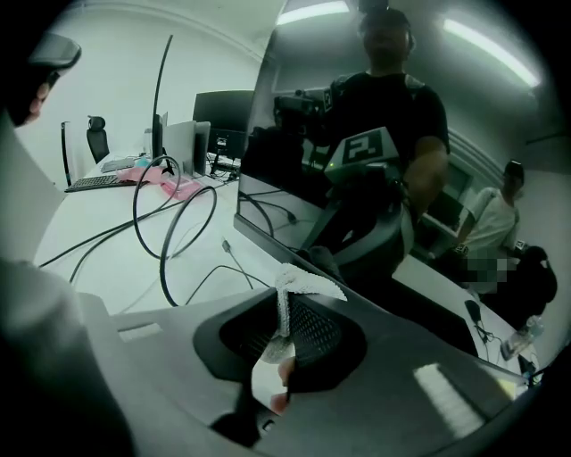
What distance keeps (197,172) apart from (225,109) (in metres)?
0.395

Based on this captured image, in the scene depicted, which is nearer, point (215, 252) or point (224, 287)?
point (224, 287)

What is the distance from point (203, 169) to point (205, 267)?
49.5 cm

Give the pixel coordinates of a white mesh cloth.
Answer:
(303,286)

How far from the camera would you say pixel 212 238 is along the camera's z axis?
0.873ft

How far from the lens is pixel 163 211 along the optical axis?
28.5 centimetres

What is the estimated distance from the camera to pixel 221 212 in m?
0.340

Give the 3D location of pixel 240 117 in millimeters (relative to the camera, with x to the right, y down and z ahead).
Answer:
(-233, -550, 578)

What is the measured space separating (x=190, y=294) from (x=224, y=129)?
78.6 cm

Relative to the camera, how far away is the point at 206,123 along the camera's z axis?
1.448ft

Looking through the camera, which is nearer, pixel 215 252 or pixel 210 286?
pixel 210 286

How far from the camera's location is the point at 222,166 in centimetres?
75.7

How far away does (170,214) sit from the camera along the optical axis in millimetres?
284

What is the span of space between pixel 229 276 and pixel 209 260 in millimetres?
52

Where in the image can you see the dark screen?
(357, 151)

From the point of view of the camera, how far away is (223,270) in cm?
21.7

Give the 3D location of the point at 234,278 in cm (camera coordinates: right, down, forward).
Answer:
(-8.7, 9.4, 21.2)

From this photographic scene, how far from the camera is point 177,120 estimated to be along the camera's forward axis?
5.188 ft
